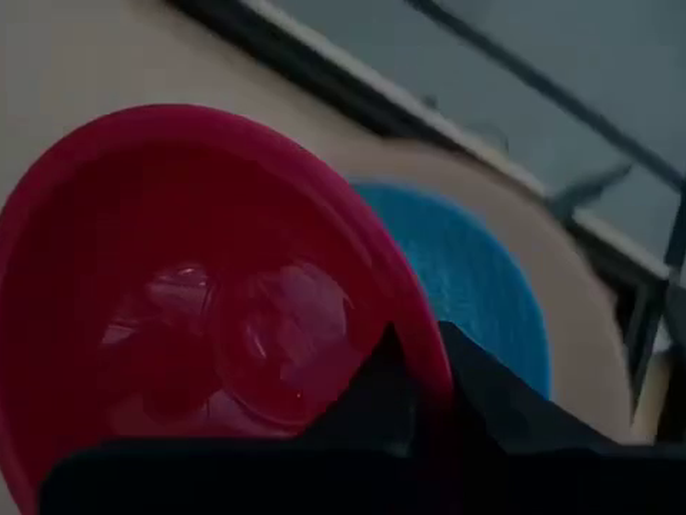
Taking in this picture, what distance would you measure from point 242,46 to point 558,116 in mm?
1388

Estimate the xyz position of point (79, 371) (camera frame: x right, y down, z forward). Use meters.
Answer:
(-0.067, 0.029, 0.123)

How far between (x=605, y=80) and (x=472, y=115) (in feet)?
1.799

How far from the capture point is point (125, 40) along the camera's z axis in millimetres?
260

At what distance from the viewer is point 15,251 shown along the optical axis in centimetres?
11.0

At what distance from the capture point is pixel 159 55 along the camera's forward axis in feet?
0.858

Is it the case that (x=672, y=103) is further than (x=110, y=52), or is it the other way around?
(x=672, y=103)

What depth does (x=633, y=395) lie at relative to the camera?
10.19 inches

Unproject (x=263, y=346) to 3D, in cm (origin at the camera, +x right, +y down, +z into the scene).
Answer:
(-2.0, 2.3, 12.2)

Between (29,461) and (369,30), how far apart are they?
1412 mm

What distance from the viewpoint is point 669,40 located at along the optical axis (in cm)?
161.4

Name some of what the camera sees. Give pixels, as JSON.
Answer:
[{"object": "nested bowls", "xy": [465, 279]}]

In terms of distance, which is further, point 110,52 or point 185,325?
point 110,52

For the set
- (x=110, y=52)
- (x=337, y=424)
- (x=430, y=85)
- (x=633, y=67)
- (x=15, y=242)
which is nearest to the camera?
(x=337, y=424)

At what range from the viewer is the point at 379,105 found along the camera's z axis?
0.894ft

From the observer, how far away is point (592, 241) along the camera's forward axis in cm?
28.2

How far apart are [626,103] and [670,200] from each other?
14.05 inches

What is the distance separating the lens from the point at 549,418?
61 millimetres
